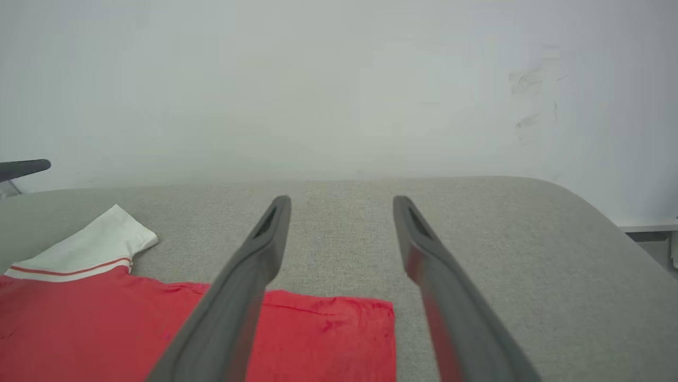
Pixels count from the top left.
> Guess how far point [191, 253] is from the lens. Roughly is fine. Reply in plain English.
The z-distance from the camera to point [191, 253] is 30 centimetres.
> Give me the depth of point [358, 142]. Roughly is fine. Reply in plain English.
In this image, the depth of point [358, 142] is roughly 58 centimetres.
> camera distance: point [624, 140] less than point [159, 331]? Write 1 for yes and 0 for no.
0
